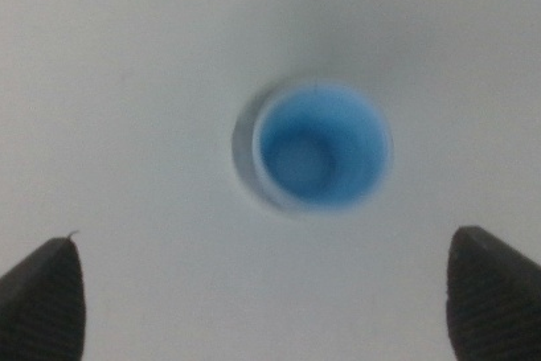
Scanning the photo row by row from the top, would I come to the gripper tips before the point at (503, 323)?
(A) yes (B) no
(A)
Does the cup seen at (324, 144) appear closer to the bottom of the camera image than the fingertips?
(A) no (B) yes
(A)
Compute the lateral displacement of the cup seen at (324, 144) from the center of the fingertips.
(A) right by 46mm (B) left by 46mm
(A)
